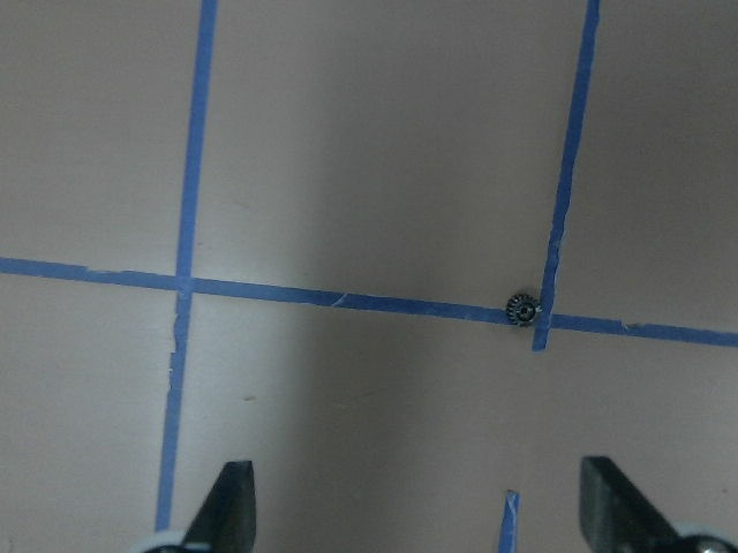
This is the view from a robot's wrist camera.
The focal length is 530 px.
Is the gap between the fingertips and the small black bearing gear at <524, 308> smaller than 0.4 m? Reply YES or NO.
YES.
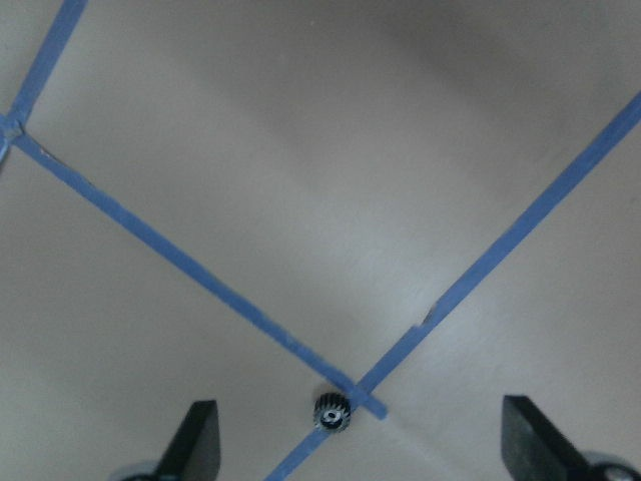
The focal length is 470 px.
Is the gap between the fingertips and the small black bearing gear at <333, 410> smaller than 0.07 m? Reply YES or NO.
NO.
